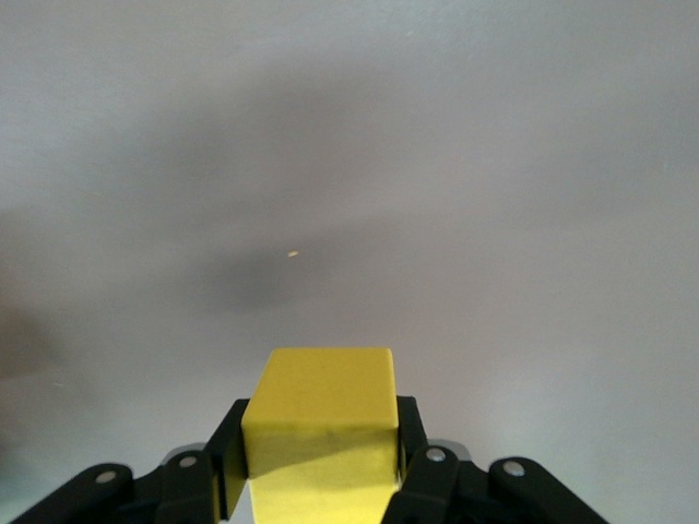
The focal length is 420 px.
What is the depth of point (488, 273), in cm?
38.3
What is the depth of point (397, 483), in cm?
13.3
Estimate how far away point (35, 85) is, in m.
0.316
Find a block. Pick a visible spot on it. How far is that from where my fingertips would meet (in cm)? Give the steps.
Where the fingertips would meet: at (324, 417), depth ≈ 16.4 cm
Block: at (321, 414), depth ≈ 13.0 cm
Ahead = object depth − fingertip depth = 13.0 − 16.4 = -3.4 cm
Right of the fingertips ≈ 0.1 cm
Down from the fingertips ≈ -1.3 cm
Distance = √(ahead² + right² + down²) = √((-3.4)² + 0.1² + (-1.3)²) = 3.6 cm
